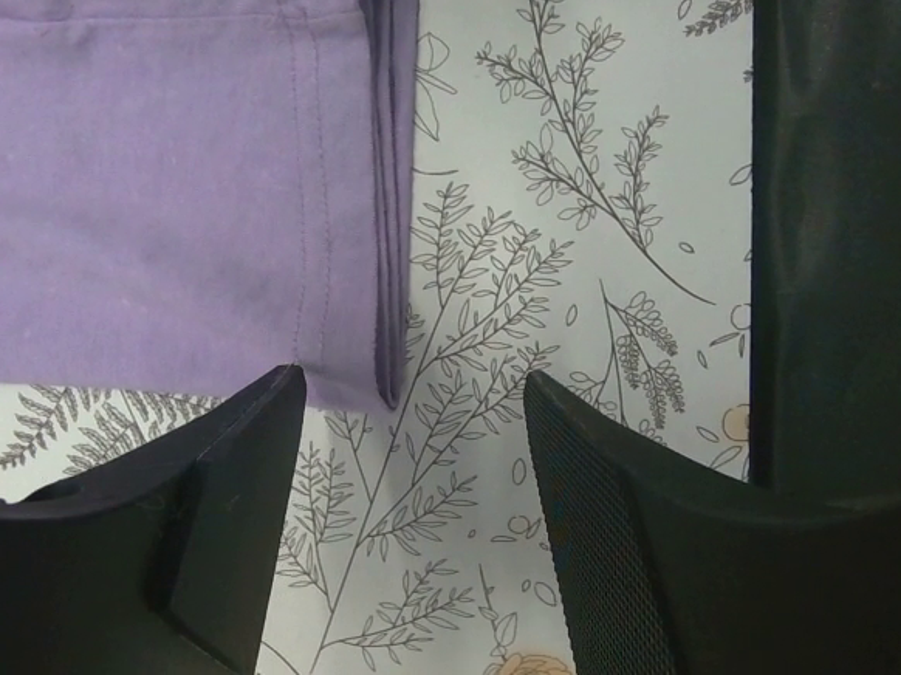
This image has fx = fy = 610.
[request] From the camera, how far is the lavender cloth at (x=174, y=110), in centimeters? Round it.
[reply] 16 cm
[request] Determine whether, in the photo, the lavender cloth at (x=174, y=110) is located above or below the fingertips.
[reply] above
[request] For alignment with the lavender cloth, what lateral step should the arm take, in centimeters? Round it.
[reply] 6 cm to the left
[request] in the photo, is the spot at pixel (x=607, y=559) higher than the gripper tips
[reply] no
